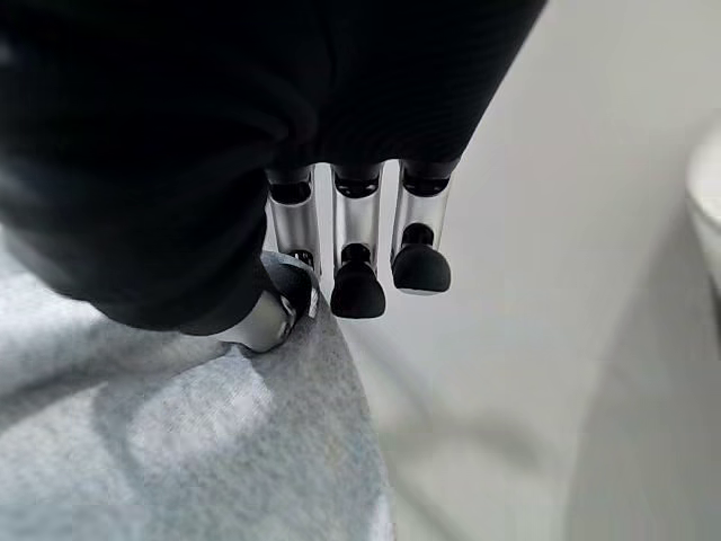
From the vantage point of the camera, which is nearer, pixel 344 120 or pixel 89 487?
pixel 344 120

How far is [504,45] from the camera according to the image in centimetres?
5.6

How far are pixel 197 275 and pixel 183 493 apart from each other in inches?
2.78

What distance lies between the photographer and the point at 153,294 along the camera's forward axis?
62 mm

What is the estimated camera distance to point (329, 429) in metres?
0.107

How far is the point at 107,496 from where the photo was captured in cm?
9.3

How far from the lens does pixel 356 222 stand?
0.133 meters

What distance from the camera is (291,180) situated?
0.371ft

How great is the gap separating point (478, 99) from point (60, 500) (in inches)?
5.32

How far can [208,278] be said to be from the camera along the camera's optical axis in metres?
0.066

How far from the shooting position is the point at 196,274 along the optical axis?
0.064 meters

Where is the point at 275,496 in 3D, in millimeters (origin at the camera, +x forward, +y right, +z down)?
(100, -19, 58)

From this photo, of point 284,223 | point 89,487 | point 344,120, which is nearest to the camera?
point 344,120

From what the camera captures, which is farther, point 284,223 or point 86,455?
point 284,223

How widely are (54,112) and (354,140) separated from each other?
5.1 centimetres

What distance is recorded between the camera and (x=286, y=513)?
0.099 m

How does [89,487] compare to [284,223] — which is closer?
[89,487]

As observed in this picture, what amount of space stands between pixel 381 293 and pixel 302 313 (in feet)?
0.108

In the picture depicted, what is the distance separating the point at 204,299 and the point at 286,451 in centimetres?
5.7

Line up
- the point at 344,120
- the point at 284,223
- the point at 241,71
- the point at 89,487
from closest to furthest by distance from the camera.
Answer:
the point at 241,71 → the point at 344,120 → the point at 89,487 → the point at 284,223

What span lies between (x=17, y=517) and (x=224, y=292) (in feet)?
0.299

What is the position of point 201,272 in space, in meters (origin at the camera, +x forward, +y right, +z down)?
(0.064, -0.025, -0.003)

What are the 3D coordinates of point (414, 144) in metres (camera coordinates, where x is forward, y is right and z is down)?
(0.080, 0.016, -0.032)
